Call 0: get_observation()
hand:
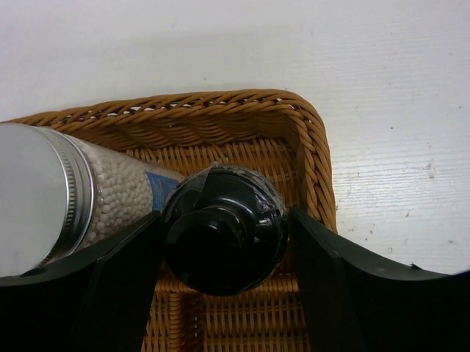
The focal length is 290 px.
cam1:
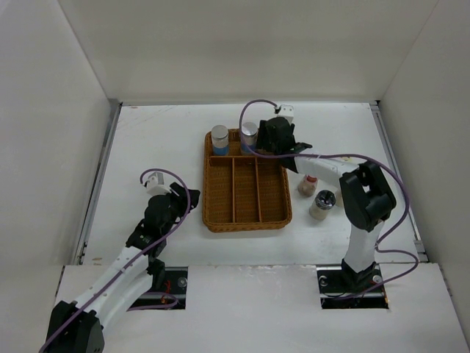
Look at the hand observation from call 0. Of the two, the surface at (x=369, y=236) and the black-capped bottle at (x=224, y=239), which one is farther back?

surface at (x=369, y=236)

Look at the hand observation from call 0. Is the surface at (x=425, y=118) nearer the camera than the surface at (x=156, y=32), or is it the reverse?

surface at (x=425, y=118)

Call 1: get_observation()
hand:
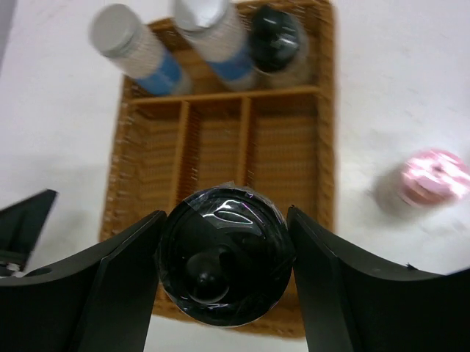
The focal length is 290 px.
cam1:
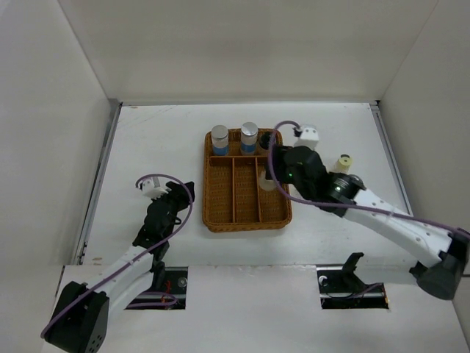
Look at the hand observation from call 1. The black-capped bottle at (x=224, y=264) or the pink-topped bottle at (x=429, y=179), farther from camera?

pink-topped bottle

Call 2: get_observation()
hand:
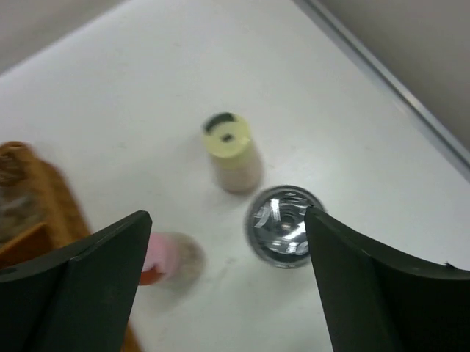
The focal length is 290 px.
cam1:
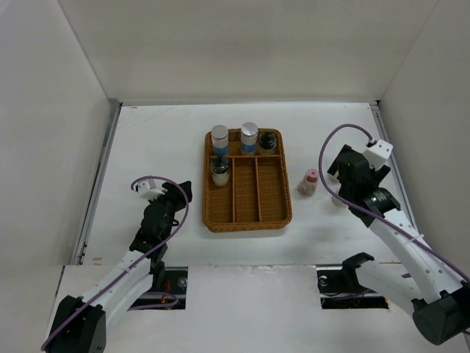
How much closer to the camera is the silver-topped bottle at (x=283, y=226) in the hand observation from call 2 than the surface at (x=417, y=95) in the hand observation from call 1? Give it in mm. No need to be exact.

133

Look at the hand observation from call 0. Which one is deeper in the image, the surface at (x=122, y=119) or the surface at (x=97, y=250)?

surface at (x=122, y=119)

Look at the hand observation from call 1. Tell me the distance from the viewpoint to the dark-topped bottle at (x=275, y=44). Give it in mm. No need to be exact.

286

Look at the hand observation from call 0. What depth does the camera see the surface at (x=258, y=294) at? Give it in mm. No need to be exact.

225

